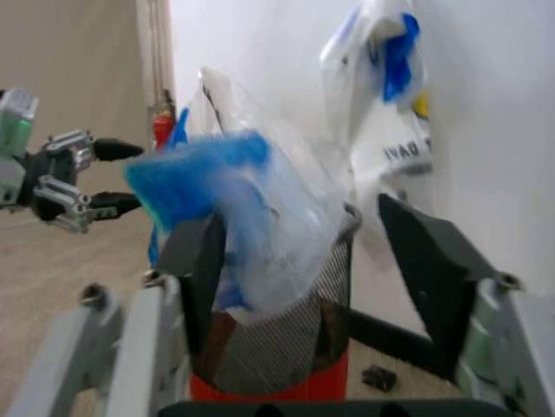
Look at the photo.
<question>Which sits further from the lens, the spot at (392, 311) or the spot at (452, 191)?</question>
<answer>spot at (392, 311)</answer>
<question>Could you estimate how far the spot at (506, 214) is from the camera (millimeters)? Leave out the unit.</question>
<answer>419</answer>
<question>depth check: the spot at (107, 248) vs the spot at (297, 95), which is farther</question>
<answer>spot at (107, 248)</answer>
<question>distance from camera to the spot at (135, 249) (millimeters)? Leave out the unit.</question>
<answer>1224</answer>
